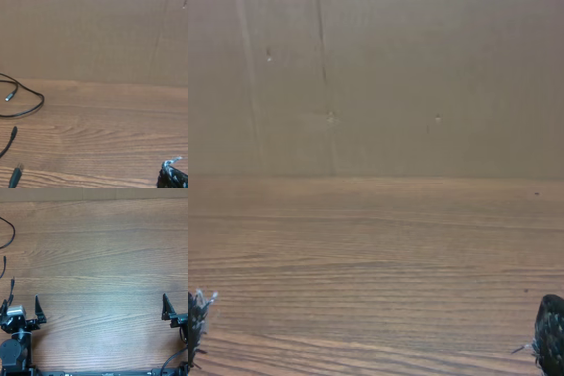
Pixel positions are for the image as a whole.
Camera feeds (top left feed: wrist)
**What lateral offset do the fingertips have to make up to be aligned with the silver-tipped plug at (10, 96)?
a. right: 156 mm b. left: 156 mm**
b

**How much more must the gripper move forward for its fingers to be level with the silver-tipped plug at (10, 96)?
a. 1698 mm b. 824 mm c. 400 mm**
c

